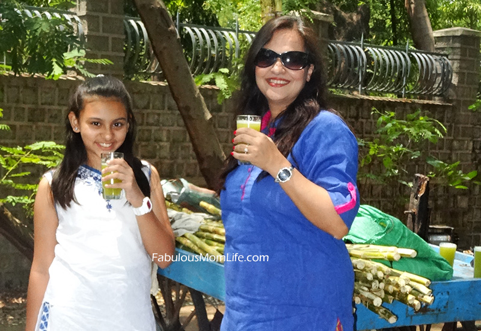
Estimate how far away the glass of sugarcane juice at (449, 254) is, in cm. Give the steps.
Edges: (451, 242), (451, 267)
True span ≈ 15.7 cm
Apparent span = 267 − 242 = 25 px
Focal length ≈ 660 px
Distance = focal length × true span / apparent span = 660 × 15.7 / 25 = 414.5 cm
